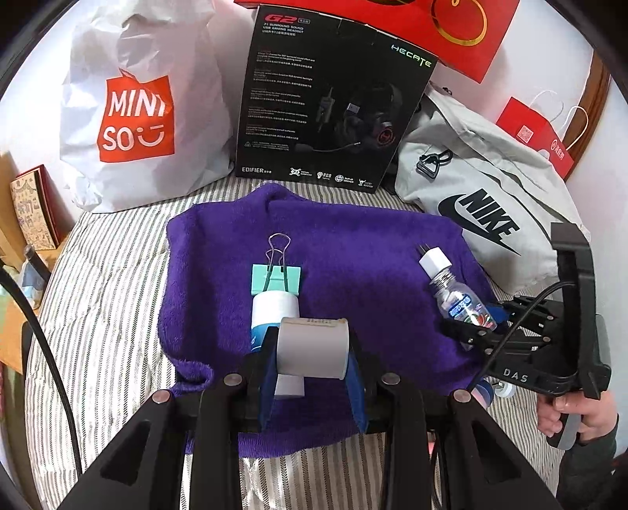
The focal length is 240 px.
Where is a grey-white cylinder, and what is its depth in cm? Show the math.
Location: (313, 347)
Edges: (277, 344), (348, 349)
Size in the image = √((348 - 277)² + (349 - 344)²) = 71 px
Real size ≈ 3.0 cm
Depth = focal length × real size / size in the image = 240 × 3.0 / 71 = 10.1 cm
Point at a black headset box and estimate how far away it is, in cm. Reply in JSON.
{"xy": [332, 92], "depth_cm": 21.3}
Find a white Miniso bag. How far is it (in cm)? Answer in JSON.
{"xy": [147, 126], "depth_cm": 14.2}
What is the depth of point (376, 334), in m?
0.207
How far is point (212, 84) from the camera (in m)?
0.164
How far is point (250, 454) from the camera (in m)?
0.115
